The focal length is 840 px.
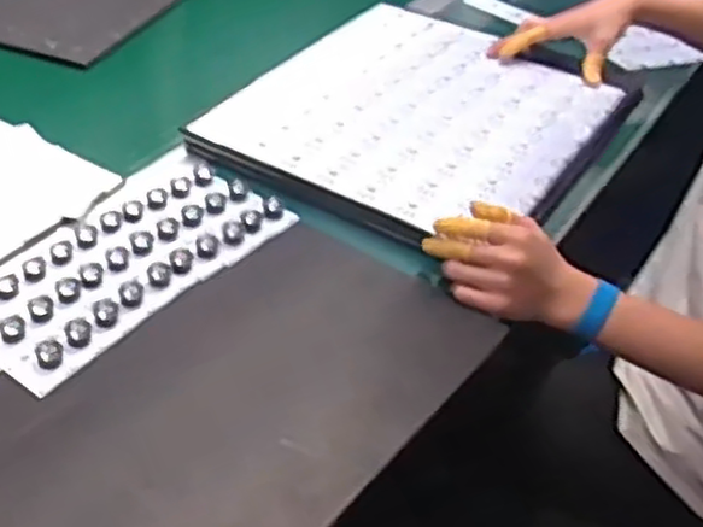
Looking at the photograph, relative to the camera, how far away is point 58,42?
106.8 cm

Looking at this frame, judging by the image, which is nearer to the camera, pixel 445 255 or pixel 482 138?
pixel 445 255

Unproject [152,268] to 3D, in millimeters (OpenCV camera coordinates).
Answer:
(-177, 4, 729)

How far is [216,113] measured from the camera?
944 mm

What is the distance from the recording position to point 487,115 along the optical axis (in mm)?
1019

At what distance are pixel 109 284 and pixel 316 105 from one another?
369 mm

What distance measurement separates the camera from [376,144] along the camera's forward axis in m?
0.93

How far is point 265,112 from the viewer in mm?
953

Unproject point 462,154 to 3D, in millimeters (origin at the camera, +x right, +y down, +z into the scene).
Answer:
(107, -113, 940)

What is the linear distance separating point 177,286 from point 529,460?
1.750ft

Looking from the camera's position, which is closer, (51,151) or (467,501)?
(51,151)

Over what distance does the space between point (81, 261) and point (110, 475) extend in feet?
0.81

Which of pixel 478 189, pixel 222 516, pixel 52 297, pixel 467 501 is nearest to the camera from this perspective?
pixel 222 516

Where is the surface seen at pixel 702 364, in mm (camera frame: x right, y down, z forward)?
(282, 87, 795)

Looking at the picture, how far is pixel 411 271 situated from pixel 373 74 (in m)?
0.33

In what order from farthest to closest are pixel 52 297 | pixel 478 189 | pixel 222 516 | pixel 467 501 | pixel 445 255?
pixel 467 501 > pixel 478 189 > pixel 445 255 > pixel 52 297 > pixel 222 516

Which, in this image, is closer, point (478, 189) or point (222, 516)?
point (222, 516)

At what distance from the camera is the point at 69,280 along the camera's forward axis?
697mm

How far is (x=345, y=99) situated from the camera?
1002 mm

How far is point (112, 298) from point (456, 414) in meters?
0.54

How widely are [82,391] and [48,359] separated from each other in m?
0.04

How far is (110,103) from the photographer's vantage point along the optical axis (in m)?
1.57

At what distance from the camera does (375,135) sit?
0.94 meters
